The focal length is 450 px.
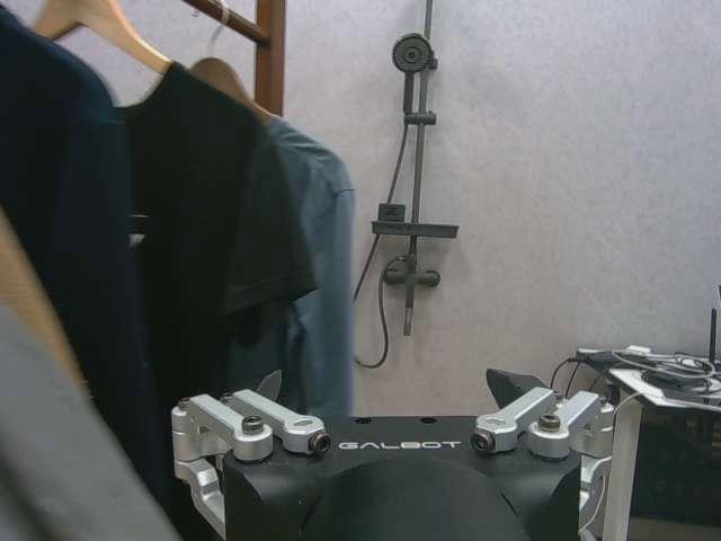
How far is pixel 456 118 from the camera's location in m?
1.511

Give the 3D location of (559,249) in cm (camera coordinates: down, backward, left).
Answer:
(-9.0, -151.0, -67.1)

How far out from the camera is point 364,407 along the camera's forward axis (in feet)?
5.338

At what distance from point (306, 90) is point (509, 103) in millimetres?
697

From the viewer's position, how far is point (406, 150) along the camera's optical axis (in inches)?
60.30

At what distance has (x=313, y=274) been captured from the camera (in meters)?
0.463

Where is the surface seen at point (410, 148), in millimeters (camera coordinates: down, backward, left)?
(-440, -1530, -166)

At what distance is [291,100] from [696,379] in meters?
1.484

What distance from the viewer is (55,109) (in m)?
0.329

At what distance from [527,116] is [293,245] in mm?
1310

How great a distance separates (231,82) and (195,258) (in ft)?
0.992

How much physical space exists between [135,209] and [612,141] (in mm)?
1506

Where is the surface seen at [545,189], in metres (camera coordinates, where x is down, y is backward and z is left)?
(-0.291, -1.499, -0.620)

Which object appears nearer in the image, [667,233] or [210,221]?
[210,221]

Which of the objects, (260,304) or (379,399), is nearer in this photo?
(260,304)

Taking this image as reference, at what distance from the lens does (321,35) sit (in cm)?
153.5

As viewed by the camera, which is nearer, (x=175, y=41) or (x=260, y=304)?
(x=260, y=304)

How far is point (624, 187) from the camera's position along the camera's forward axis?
147.1 centimetres

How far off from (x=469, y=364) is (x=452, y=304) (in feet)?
0.729

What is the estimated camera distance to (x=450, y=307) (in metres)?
1.566

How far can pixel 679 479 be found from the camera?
1319 mm
